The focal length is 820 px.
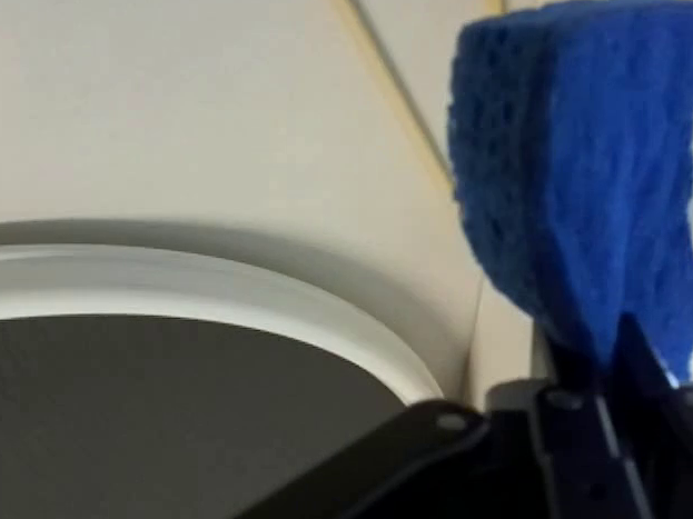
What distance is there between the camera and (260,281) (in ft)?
1.093

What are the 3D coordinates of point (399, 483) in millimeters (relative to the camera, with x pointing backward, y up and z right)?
(-104, -29, 7)

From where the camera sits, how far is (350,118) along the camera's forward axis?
325 mm

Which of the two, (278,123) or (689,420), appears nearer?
(689,420)

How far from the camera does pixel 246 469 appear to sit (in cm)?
39.5

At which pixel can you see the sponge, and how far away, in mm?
[596, 157], 138 mm

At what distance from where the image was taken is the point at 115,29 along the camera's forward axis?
27.7 centimetres

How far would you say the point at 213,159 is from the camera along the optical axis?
317mm

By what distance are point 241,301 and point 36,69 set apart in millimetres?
107

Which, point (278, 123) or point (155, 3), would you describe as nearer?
point (155, 3)

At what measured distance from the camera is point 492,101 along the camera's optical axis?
0.141m

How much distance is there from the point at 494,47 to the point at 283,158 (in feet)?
0.639

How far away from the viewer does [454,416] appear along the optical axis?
11.9cm

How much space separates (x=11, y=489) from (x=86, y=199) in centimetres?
13.2

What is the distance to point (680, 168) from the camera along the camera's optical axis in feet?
0.489

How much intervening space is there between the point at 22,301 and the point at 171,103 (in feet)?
0.276

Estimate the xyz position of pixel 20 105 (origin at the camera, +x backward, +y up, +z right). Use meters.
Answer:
(-0.282, 0.050, -0.105)

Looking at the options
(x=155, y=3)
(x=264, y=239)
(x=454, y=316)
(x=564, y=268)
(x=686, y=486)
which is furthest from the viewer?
(x=454, y=316)
